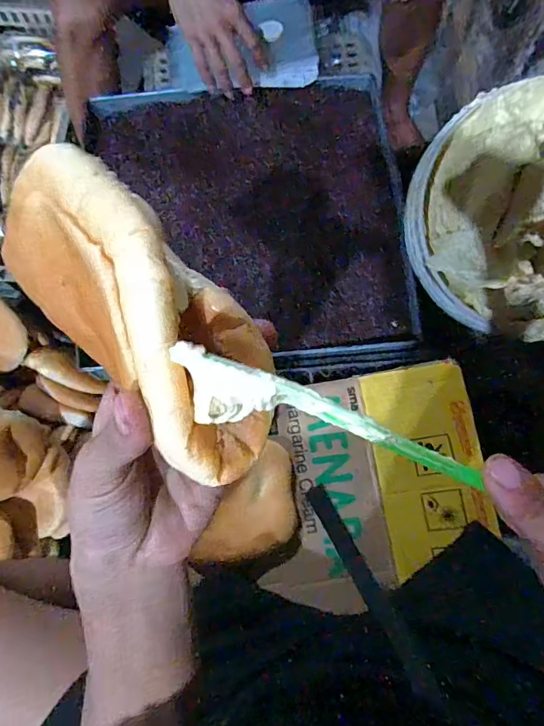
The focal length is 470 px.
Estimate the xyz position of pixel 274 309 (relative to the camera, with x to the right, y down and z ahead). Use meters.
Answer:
(0.003, -0.077, 0.665)

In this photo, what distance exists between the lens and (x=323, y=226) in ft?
2.208

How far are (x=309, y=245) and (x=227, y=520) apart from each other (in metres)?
0.387

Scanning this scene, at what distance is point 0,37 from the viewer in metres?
1.146

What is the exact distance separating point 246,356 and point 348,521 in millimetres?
458

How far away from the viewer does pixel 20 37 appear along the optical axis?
3.665 ft

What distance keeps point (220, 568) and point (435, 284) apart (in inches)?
17.75

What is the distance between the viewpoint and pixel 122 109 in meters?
0.778

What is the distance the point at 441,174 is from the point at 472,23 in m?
0.506

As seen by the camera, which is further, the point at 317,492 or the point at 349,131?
the point at 349,131

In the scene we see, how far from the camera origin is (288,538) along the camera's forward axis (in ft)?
1.873

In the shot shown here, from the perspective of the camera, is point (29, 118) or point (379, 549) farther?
point (29, 118)

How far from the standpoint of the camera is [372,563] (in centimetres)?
56.3

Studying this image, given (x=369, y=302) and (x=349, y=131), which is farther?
(x=349, y=131)

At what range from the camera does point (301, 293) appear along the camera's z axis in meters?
0.664

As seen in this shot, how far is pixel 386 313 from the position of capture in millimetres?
675

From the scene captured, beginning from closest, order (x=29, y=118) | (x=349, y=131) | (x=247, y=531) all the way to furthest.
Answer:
(x=247, y=531), (x=349, y=131), (x=29, y=118)

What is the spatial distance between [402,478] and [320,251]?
1.080ft

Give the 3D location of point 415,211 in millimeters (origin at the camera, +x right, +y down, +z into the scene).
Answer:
(190, -201, 619)

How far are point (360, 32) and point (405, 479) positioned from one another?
0.849m

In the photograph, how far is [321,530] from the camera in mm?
579

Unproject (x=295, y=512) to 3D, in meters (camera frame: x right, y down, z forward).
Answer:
(0.029, 0.187, 0.582)

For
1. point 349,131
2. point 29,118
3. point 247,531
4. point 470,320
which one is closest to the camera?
point 247,531
